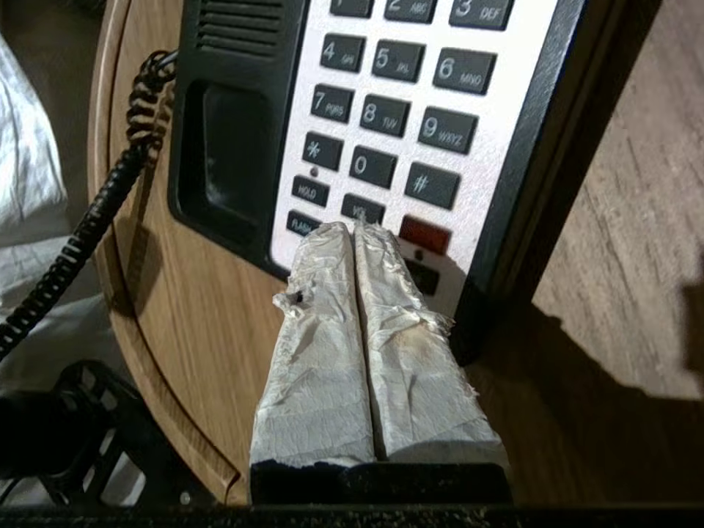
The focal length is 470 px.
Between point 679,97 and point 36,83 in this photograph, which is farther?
point 36,83

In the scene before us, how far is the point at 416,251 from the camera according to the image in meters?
0.13

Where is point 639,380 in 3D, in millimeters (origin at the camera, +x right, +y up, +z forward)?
(79, -32, 136)

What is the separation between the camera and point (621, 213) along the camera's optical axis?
13.8cm

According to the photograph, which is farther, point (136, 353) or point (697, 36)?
point (136, 353)

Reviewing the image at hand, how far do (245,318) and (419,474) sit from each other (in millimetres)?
170

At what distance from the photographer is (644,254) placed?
13.5 centimetres

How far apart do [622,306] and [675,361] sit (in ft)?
0.06

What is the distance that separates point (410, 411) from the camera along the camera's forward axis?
7.7 centimetres

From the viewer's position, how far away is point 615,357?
13.9 cm

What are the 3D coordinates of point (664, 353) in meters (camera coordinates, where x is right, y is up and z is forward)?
(0.083, -0.024, 0.133)

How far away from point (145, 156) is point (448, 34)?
20.3 centimetres

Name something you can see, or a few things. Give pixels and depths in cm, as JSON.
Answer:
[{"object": "red key", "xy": [425, 235], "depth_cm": 13.1}]

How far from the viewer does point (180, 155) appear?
19.3 cm

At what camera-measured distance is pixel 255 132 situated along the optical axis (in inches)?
6.62

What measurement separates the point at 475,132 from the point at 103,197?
220mm

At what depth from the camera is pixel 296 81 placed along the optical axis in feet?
0.49

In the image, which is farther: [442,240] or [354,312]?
[442,240]
